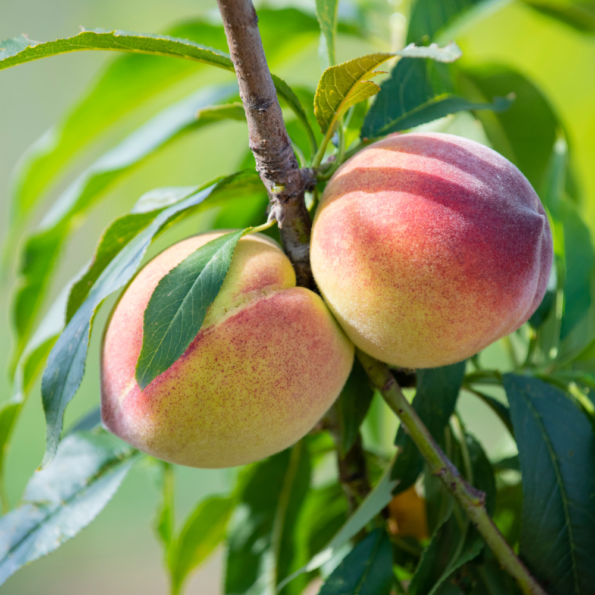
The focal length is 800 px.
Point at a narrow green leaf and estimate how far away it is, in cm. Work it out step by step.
Location: (101, 288)
Edge pixels: (44, 464), (234, 174)
Size in pixels = sqrt((234 - 44)^2 + (464 - 174)^2) = 347 px
Physical size: about 9.6 cm
Distance from the camera = focal length * physical size / size in pixels = 800 * 9.6 / 347 = 22.1 cm
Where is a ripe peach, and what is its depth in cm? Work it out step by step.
Location: (228, 364)
Edge pixels: (103, 421), (331, 316)
Size in pixels = sqrt((331 - 103)^2 + (421 - 316)^2) = 251 px
Physical size: about 6.8 cm
Distance from the camera = focal length * physical size / size in pixels = 800 * 6.8 / 251 = 21.7 cm
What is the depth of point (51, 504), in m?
0.266
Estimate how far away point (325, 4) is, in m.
0.243
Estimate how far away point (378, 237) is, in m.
0.210
